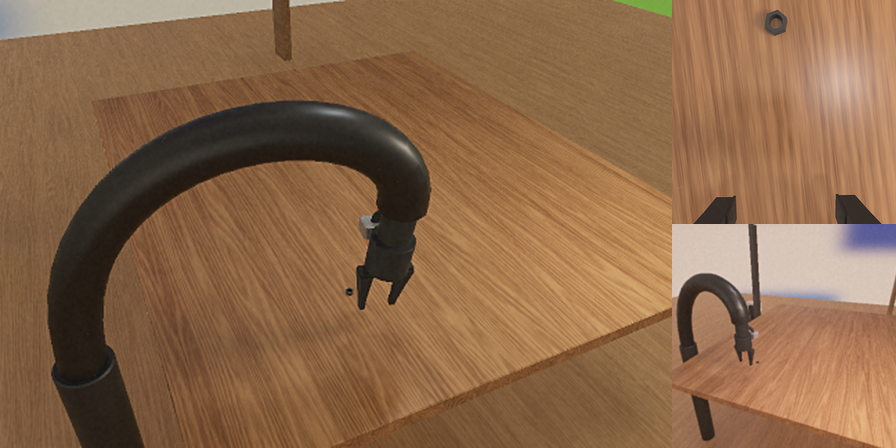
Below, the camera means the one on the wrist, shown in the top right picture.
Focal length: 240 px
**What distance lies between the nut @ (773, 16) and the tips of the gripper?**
Approximately 11.3 cm

